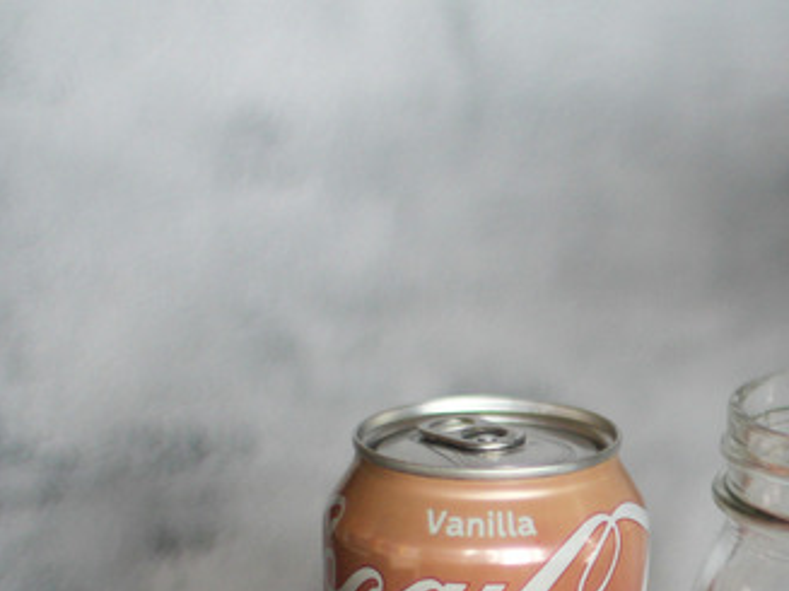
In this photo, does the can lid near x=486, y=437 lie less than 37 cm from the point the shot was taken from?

nope

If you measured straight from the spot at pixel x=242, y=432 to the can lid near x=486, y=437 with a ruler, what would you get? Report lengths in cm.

My estimate is 12.8 cm.

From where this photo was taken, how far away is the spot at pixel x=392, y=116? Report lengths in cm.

Its depth is about 74.9 cm.

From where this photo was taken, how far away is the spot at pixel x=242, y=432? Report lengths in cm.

About 76.0 cm.

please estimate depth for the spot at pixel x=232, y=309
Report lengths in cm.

I'd estimate 75.6 cm.

